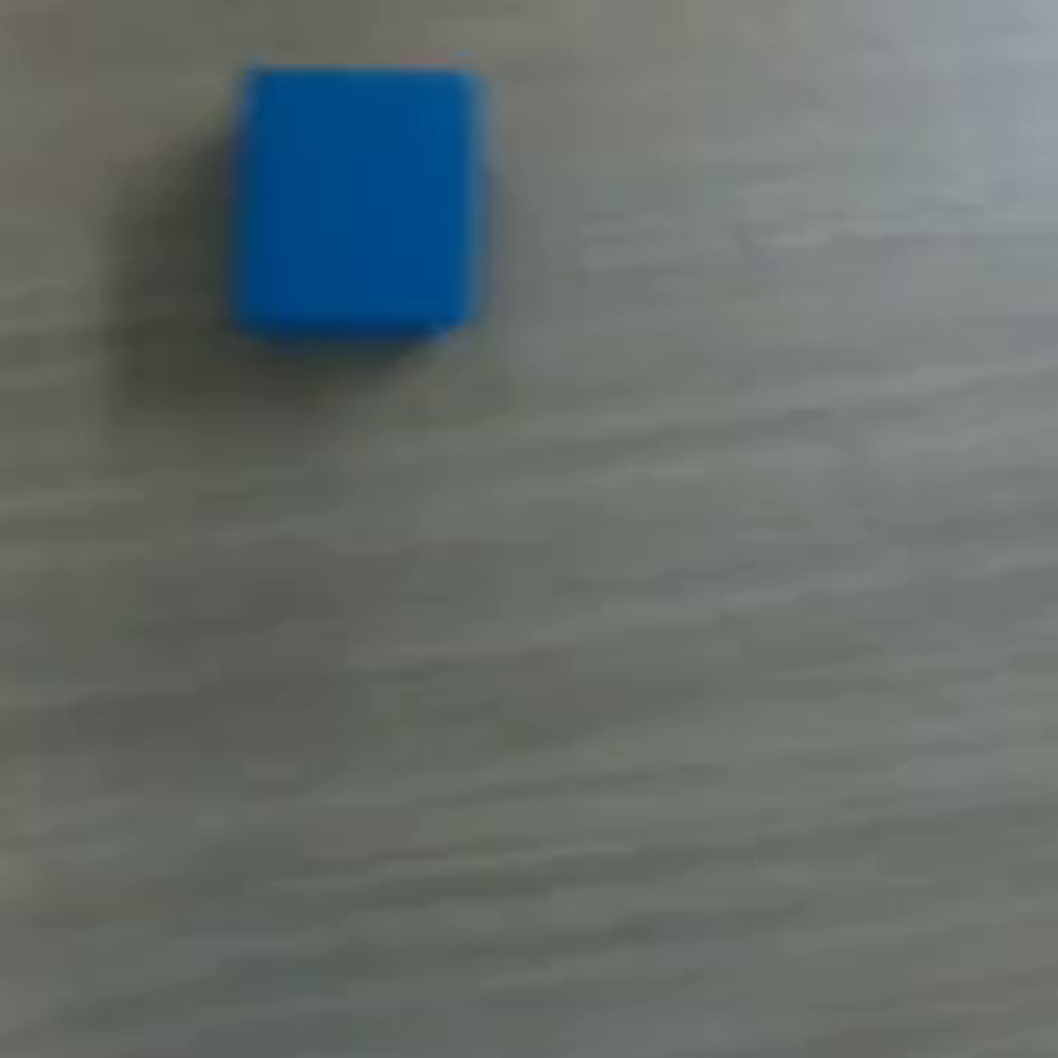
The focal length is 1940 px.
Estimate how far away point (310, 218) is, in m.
0.207
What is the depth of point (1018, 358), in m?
0.242
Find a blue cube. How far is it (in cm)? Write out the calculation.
Position in the image: (358, 160)
Opposite edges: (358, 71), (358, 336)
Apparent span = 336 − 71 = 265 px
Physical span ≈ 2.7 cm
Distance from the camera = focal length × physical span ÷ apparent span = 1940 × 2.7 ÷ 265 = 19.8 cm
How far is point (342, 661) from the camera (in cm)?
24.2
